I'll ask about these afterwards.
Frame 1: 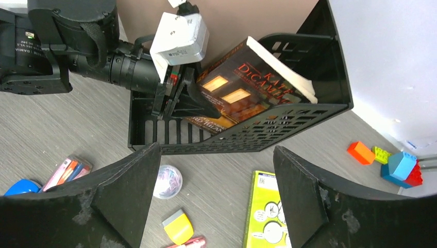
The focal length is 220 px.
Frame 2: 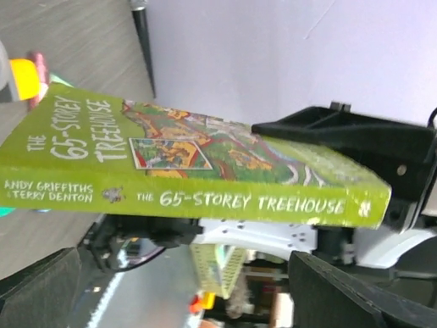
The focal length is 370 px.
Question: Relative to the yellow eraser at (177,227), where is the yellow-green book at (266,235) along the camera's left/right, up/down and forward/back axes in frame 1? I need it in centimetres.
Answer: 16.2 cm to the right, 2.4 cm down, 2.0 cm forward

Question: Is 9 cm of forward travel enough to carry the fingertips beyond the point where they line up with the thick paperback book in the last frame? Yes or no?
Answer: Yes

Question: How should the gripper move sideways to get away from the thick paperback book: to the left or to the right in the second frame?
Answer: Right

